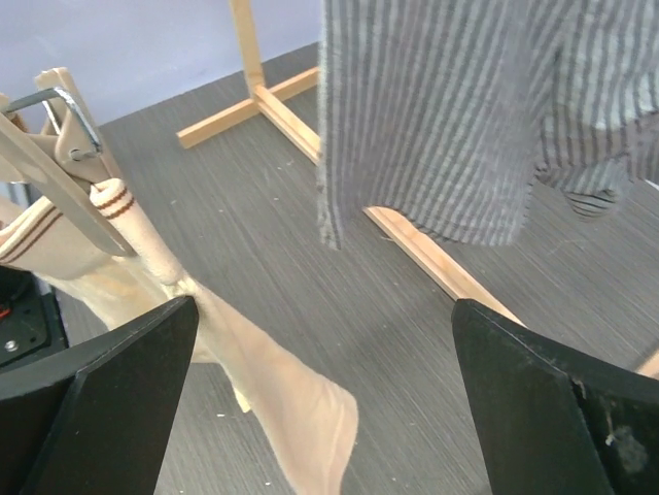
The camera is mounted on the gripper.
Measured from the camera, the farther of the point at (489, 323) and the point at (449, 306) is the point at (449, 306).
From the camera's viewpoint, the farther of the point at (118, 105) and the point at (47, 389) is the point at (118, 105).
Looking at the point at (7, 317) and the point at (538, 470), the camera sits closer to the point at (538, 470).
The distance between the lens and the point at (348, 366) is 452 millimeters.
